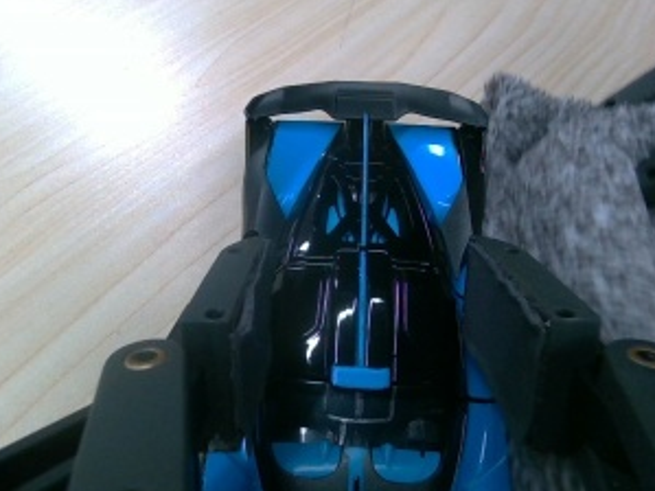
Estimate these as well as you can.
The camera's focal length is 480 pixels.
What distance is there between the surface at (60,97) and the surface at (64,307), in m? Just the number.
0.096
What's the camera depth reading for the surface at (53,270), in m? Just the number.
0.146
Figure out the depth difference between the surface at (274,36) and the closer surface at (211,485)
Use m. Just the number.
0.129
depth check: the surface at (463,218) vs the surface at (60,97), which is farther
surface at (60,97)
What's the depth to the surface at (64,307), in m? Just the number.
0.139
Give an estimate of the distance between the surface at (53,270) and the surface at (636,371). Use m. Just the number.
0.151
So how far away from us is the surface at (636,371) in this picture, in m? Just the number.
0.062
